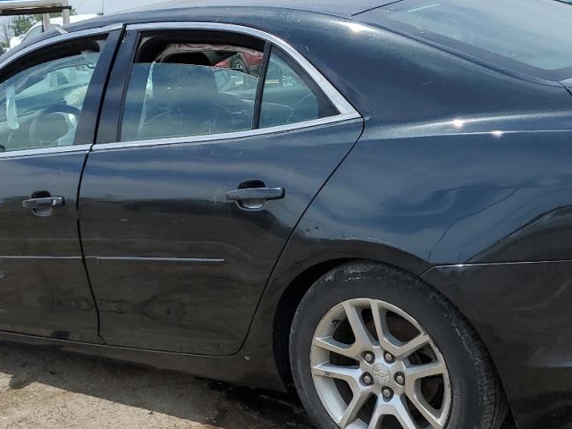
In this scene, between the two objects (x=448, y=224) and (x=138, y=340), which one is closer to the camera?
(x=448, y=224)

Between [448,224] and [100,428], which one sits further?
[100,428]

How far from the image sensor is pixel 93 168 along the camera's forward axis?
11.7 feet

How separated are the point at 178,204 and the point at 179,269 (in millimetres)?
244

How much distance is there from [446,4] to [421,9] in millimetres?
153

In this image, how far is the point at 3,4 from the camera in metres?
14.6

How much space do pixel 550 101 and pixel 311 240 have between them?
0.85 metres

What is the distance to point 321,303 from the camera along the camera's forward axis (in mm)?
2972

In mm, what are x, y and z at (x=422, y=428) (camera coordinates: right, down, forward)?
(437, 687, 2907)

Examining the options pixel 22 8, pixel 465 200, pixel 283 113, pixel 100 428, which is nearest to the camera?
pixel 465 200

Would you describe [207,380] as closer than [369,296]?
No

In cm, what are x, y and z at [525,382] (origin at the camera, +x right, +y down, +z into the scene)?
(70, 49, 261)

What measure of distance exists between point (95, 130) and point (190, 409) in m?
1.18

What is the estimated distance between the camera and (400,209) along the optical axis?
2.70 m

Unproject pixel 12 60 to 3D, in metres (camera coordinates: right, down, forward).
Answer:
(-1.16, -0.65, 4.03)

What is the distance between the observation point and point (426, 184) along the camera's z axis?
105 inches

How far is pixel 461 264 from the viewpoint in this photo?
259 centimetres

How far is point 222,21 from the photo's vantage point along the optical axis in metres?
3.36

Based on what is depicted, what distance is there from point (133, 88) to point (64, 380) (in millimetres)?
1461

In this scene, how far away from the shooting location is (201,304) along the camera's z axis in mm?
3326

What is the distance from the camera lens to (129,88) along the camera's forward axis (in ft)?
11.7

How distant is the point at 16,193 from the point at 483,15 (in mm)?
1992

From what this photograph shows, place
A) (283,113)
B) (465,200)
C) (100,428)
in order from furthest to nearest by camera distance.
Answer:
(100,428) → (283,113) → (465,200)
